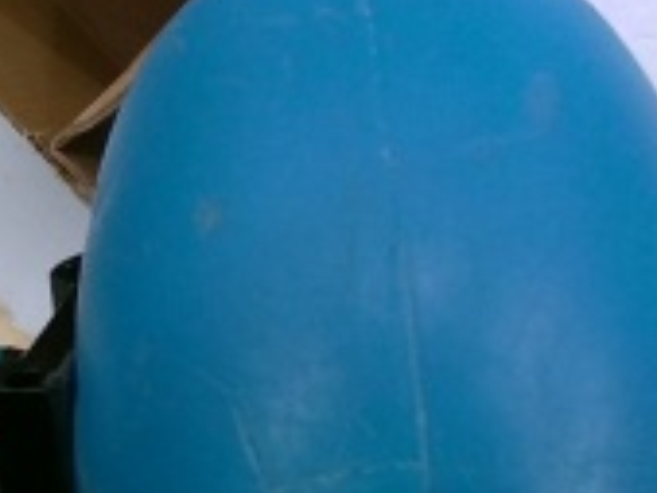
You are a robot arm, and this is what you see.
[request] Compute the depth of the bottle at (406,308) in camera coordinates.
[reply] 68 mm, roughly.
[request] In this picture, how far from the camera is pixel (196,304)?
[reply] Approximately 71 mm.
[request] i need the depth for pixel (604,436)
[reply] Pixel (604,436) sits about 67 mm away.
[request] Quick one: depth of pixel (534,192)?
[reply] It's about 73 mm away.
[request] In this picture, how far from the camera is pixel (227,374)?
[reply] Roughly 68 mm from the viewpoint.
